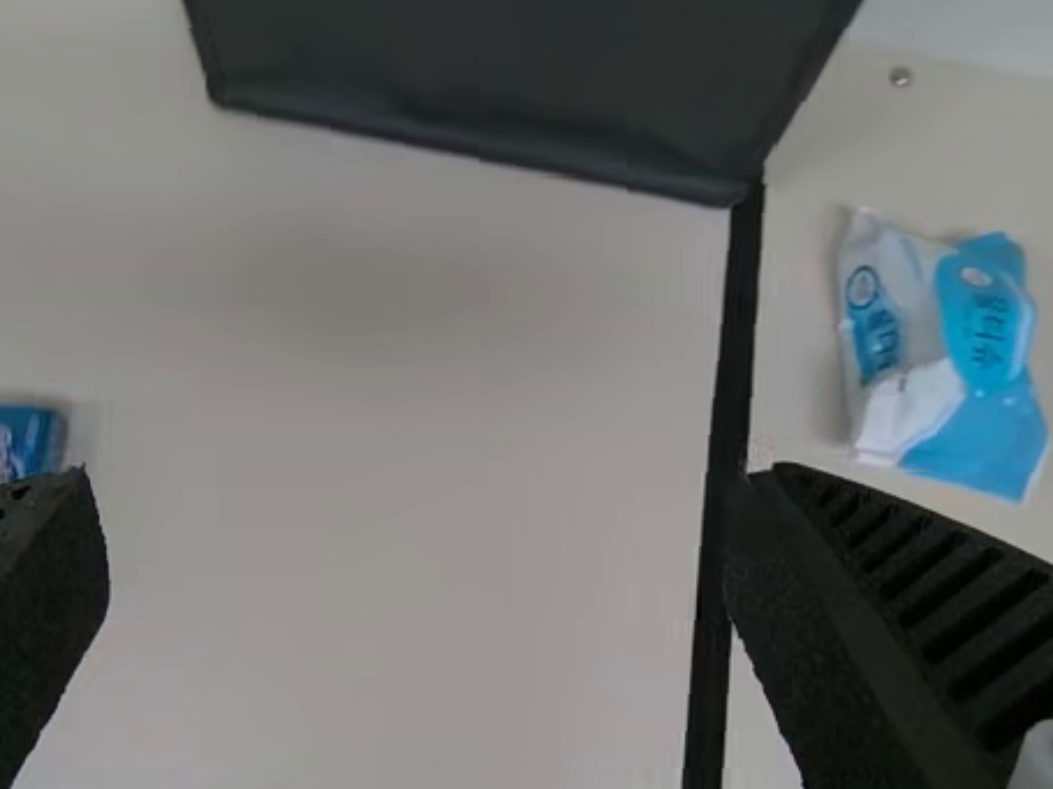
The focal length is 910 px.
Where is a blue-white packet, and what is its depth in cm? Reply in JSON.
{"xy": [938, 318], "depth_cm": 41.6}
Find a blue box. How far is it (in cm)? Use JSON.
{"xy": [12, 440], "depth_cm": 39.6}
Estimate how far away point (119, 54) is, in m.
0.498
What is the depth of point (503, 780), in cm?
38.9
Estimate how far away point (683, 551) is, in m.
0.430
